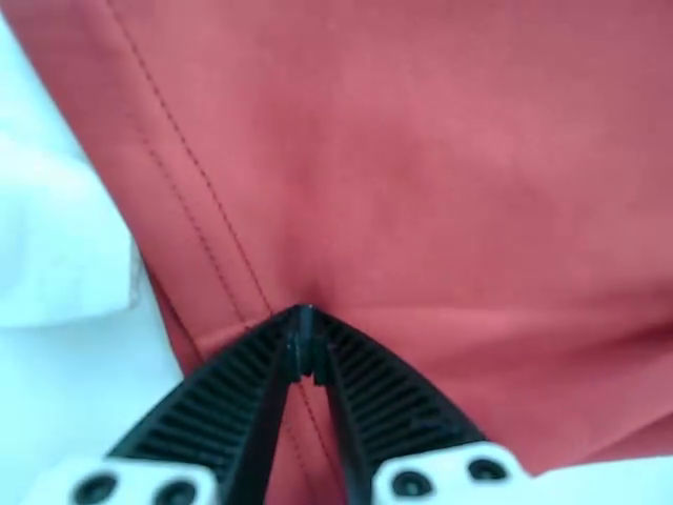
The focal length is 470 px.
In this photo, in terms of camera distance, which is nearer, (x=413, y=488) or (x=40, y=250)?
(x=413, y=488)

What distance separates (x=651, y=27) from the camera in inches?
4.37

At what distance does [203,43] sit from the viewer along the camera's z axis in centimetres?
10.5

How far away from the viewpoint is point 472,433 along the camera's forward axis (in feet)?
0.268

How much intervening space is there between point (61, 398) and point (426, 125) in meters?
0.119

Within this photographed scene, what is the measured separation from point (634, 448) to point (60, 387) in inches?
6.17

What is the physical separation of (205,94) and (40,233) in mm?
49

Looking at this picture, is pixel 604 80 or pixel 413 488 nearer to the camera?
pixel 413 488

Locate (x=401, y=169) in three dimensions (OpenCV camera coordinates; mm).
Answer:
(16, -21, 119)

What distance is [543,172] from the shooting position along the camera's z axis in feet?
0.395

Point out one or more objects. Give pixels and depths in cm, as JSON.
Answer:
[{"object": "red shirt", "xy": [442, 179], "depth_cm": 12.0}]

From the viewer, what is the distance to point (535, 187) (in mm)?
121

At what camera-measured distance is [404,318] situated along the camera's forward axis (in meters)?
0.129

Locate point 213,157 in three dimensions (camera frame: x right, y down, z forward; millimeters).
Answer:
(-28, -22, 110)

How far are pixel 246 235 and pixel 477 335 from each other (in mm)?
69

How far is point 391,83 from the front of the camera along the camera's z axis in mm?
113

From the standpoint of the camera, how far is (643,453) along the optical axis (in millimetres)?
131
